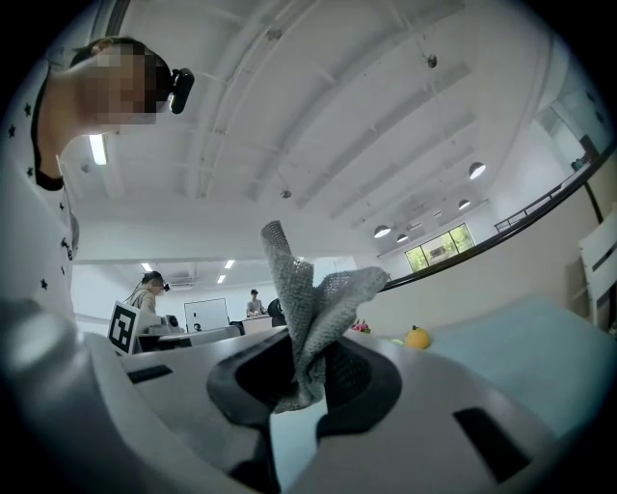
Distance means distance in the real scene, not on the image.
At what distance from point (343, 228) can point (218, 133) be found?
14.915ft

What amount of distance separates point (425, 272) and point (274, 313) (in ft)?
3.572

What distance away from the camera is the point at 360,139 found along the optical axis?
2483mm

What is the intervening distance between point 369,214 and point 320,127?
3608 millimetres

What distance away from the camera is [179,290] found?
181.22 inches

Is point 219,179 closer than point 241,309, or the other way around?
point 219,179

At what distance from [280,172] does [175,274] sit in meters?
5.757

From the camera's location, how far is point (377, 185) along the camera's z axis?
11.989 ft

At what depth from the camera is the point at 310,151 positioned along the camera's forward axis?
253.5 centimetres

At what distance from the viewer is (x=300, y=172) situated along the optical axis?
9.690ft

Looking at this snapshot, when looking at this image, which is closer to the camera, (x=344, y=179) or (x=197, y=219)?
(x=197, y=219)

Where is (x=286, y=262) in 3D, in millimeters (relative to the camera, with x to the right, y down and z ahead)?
(-14, 8, 91)

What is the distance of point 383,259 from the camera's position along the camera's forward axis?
6201 millimetres

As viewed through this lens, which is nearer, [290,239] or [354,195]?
[290,239]

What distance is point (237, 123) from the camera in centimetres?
157.3

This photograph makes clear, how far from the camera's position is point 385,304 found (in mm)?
644

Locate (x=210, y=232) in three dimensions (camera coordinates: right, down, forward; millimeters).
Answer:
(-1757, -341, 2308)
